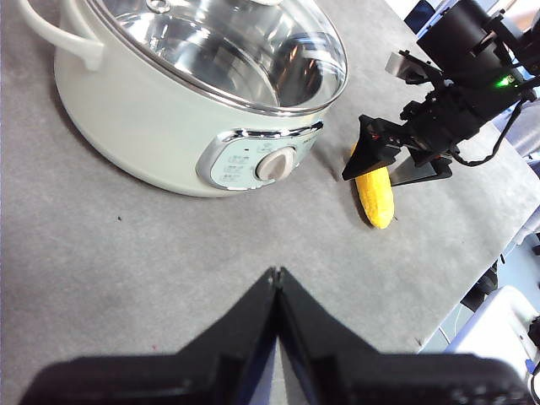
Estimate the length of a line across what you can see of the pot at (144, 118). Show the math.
True span ≈ 23.4 cm
Edges: (60, 99), (337, 99)
Apparent span = 337 - 60 = 277 px
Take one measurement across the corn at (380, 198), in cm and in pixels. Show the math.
True span ≈ 4.3 cm
Edges: (361, 204), (393, 195)
Apparent span = √((393 - 361)² + (204 - 195)²) = 33 px
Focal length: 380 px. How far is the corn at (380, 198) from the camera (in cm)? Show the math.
Depth = focal length · true span / apparent span = 380 · 4.3 / 33 = 49.5 cm
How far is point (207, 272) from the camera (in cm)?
34.1
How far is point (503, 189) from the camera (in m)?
0.70
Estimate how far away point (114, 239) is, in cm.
31.8
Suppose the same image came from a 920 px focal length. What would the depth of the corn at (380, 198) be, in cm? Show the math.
Depth = focal length · true span / apparent span = 920 · 4.3 / 33 = 119.9 cm
